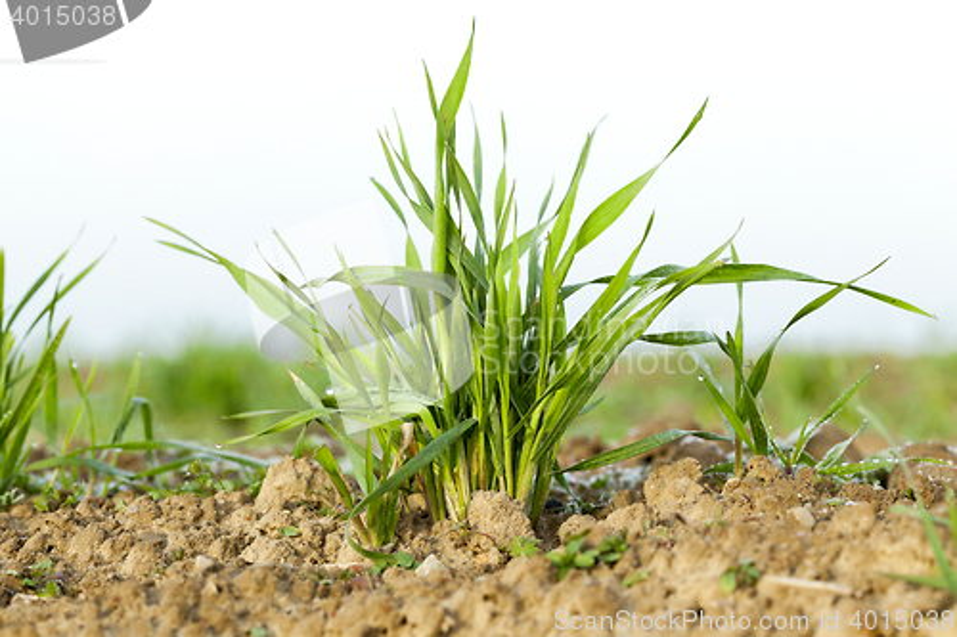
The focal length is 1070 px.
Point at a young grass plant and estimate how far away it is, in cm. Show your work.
Pixel: (475, 333)
Opposite edges: (263, 431), (894, 299)
Span in pixels = sqrt((894 - 263)**2 + (431 - 299)**2) = 645 px
Physical span ~ 20.2 cm
Depth = focal length * physical span / span in pixels = 1070 * 20.2 / 645 = 33.5 cm
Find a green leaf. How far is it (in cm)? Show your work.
Pixel: (638, 448)
Opposite edges: (559, 471), (726, 439)
Span in pixels = sqrt((726 - 559)**2 + (471 - 439)**2) = 170 px
Physical span ~ 5.7 cm
Depth = focal length * physical span / span in pixels = 1070 * 5.7 / 170 = 35.9 cm
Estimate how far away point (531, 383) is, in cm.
34.4
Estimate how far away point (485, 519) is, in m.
0.327
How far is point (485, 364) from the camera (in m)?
0.331
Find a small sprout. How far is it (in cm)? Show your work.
Pixel: (588, 555)
Opposite edges: (552, 561), (626, 544)
Span in pixels = sqrt((626 - 552)**2 + (561 - 544)**2) = 76 px
Physical span ~ 2.0 cm
Depth = focal length * physical span / span in pixels = 1070 * 2.0 / 76 = 28.2 cm
